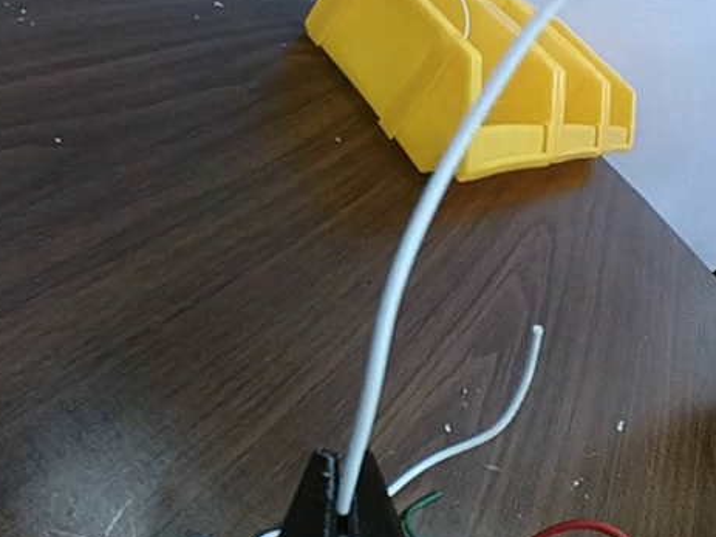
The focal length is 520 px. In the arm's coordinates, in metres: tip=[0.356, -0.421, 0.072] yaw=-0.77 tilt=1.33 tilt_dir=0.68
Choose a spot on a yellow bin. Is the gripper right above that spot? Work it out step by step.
Yellow bin: at (390, 28)
Where the gripper would land: (248, 530)
Offset right in the image ~ 0.031 m
Offset up in the image ~ 0.258 m
Image right, in the arm's axes = (cos(yaw), sin(yaw)) = (cos(-0.77), sin(-0.77)) = (0.718, -0.696)
Image up, in the arm's axes = (-sin(yaw), cos(yaw)) = (0.696, 0.718)
Move = offset right * image right + offset up * image up = 0.031 * (0.718, -0.696) + 0.258 * (0.696, 0.718) = (0.202, 0.164) m
Goal = tip + move = (0.356, -0.421) + (0.202, 0.164) = (0.558, -0.257) m
Distance to move = sqrt(0.202**2 + 0.164**2) = 0.260 m
Lined up (within 0.02 m)? 0.260 >= 0.02, so no
